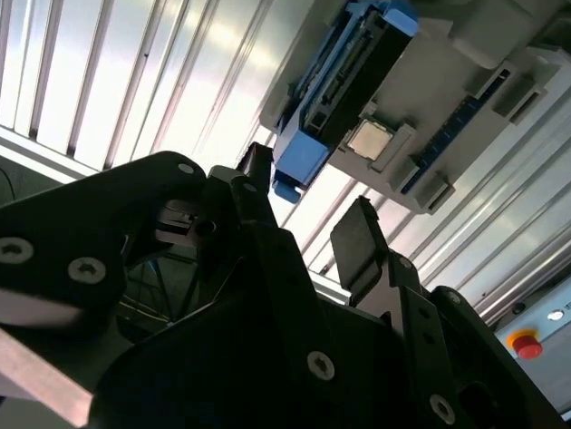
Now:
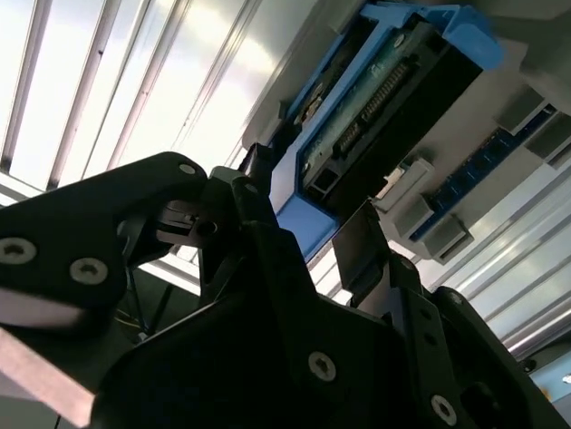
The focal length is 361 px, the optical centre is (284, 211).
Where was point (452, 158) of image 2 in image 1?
[432, 123]
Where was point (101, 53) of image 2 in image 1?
[146, 55]
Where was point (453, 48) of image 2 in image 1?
[390, 24]
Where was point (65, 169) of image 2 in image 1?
[118, 151]
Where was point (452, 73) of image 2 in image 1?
[393, 41]
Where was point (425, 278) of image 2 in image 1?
[420, 233]
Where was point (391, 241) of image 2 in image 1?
[387, 200]
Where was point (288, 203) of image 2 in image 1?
[294, 138]
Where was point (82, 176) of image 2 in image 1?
[131, 157]
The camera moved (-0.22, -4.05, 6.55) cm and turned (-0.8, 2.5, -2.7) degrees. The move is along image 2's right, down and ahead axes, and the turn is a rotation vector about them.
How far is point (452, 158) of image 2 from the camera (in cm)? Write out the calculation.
Same point in image 1: (432, 123)
Lens distortion: small
Without the rotation = (432, 123) rotated by (0.8, -2.5, 2.7) degrees = (418, 126)
Disparity in x = 418 - 452 = -34 px
Pixels from centre = 418 - 284 = 134 px
Depth = (focal length * move right - pixels from centre * move ahead) / disparity = (361 * (-0.22) - 134 * 6.55) / (-34) = (-79.42 - 877.7) / (-34) = -957.12 / (-34) = 28.2 cm
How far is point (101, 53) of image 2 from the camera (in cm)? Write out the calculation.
Same point in image 1: (146, 55)
Lens distortion: small
Without the rotation = (146, 55) rotated by (0.8, -2.5, 2.7) degrees = (135, 39)
Disparity in x = 135 - 101 = 34 px
Pixels from centre = 135 - 284 = -149 px
Depth = (focal length * move right - pixels from centre * move ahead) / disparity = (361 * (-0.22) - (-149) * 6.55) / 34 = (-79.42 - (-975.95)) / 34 = 896.53 / 34 = 26.4 cm
